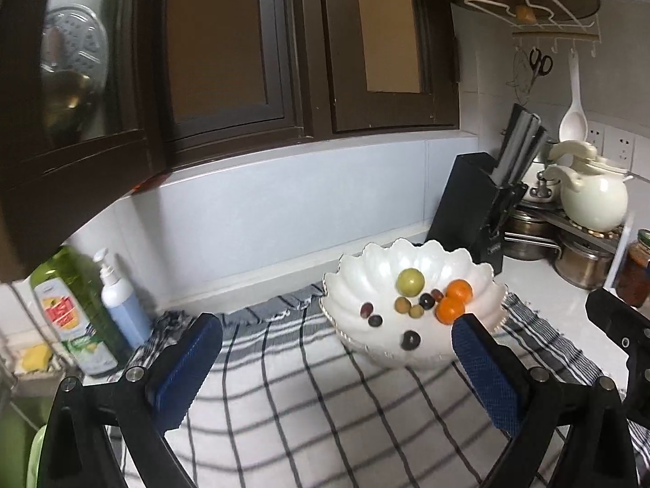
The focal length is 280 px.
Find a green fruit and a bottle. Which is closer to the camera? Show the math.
Green fruit: pixel (409, 283), depth ~ 44.6 cm
Bottle: pixel (119, 297), depth ~ 32.4 cm
Compare the depths: 32.4 < 44.6
Closer to the camera: bottle
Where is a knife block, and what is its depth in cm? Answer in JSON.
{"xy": [470, 217], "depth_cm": 45.2}
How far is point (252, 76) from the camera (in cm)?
48.5
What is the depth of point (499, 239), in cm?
46.7
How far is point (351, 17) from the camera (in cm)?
42.7
